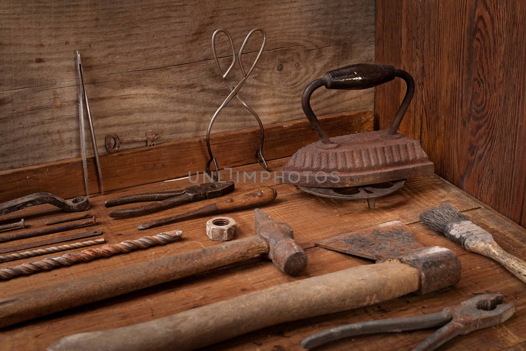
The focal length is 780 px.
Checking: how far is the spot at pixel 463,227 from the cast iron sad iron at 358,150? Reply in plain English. As the crow flies, the spot at pixel 463,227 to the cast iron sad iron at 358,150 is 16.4 centimeters.
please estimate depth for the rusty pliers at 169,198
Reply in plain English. Along the camera's viewing axis, the rusty pliers at 169,198 is 99.5 centimeters out.
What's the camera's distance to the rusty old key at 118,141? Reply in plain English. From the viewpoint of this photo, the rusty old key at 118,141 is 103.1 centimeters away.
